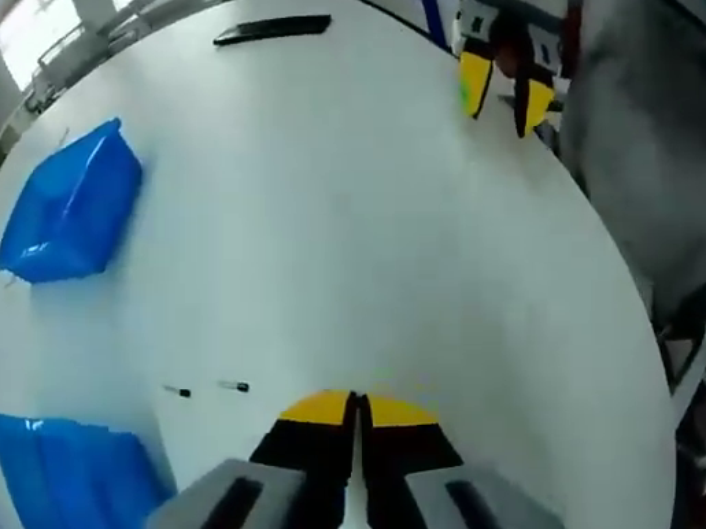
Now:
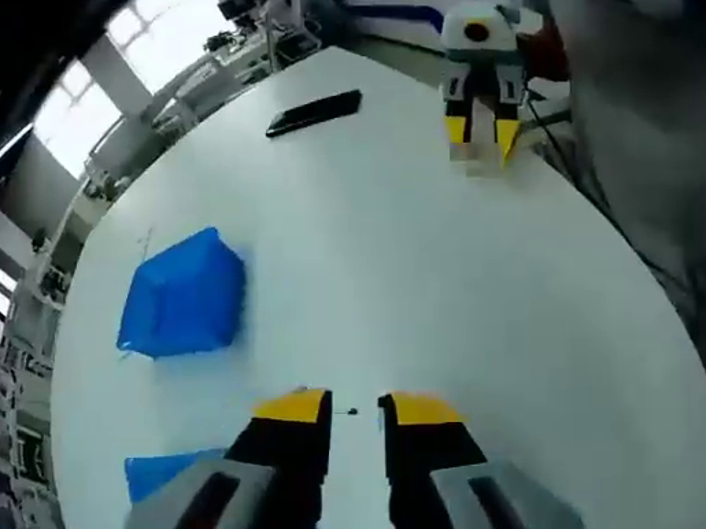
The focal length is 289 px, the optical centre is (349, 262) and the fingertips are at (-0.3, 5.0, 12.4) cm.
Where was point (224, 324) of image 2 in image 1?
[104, 244]
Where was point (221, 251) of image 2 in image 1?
[119, 151]
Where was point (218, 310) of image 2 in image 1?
[101, 226]
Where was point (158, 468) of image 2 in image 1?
[23, 431]
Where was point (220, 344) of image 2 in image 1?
[94, 270]
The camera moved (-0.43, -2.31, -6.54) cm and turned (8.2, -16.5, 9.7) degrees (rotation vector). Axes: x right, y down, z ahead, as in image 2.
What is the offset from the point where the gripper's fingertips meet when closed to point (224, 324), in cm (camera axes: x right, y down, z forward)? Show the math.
Match in image 1: (104, 244)
Lens distortion: too large to triangulate
Estimated depth: about 25.8 cm
Right of the camera: about -12.2 cm
Down from the camera: about 6.0 cm
From the fingertips = (right, down, depth) - fingertips = (-12.2, 6.0, 25.8) - (-0.3, 5.0, 12.4) = (-11.9, 1.0, 13.4) cm
Would closing now pinch that exact spot? no
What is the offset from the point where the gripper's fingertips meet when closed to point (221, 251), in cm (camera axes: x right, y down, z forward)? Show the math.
Match in image 1: (119, 151)
Lens distortion: too large to triangulate
Estimated depth: about 28.1 cm
Right of the camera: about -13.4 cm
Down from the camera: about -1.2 cm
From the fingertips = (right, down, depth) - fingertips = (-13.4, -1.2, 28.1) - (-0.3, 5.0, 12.4) = (-13.1, -6.2, 15.7) cm
Would closing now pinch that exact spot? no
